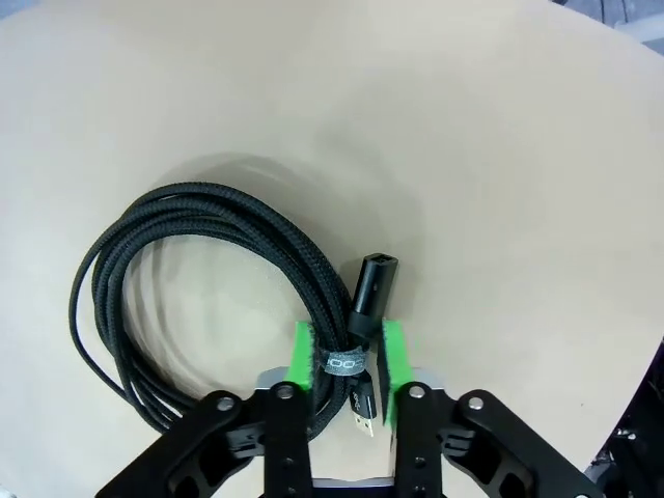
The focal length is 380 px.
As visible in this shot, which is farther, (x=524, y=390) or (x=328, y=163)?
(x=524, y=390)

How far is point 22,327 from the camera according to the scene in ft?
0.635

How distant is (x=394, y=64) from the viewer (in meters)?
0.123

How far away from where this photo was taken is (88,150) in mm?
147

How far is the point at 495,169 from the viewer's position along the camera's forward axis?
13.1 centimetres

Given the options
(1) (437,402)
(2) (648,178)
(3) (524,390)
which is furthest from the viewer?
(3) (524,390)

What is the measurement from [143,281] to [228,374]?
0.204 feet

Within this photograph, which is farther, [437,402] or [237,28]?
[237,28]

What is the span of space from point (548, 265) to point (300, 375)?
0.362ft

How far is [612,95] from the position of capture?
113 mm

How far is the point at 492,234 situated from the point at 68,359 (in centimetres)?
25.1

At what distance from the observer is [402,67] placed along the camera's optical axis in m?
0.123

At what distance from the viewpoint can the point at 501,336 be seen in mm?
154

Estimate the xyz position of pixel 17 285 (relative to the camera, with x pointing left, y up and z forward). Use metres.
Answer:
(0.206, -0.018, 0.182)

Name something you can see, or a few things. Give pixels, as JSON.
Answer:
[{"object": "cable", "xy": [209, 221]}]

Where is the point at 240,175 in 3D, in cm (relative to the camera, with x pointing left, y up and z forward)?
(3.7, 3.3, 14.4)

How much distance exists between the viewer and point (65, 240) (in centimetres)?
16.4

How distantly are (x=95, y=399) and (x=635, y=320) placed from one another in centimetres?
32.2
